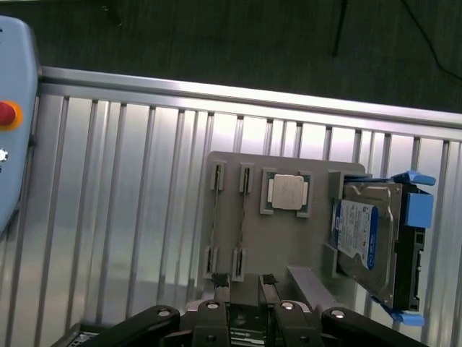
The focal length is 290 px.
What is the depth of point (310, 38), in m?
1.245
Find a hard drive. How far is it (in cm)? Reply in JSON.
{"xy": [379, 222], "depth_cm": 25.1}
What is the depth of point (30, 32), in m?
0.363
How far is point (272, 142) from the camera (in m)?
0.383
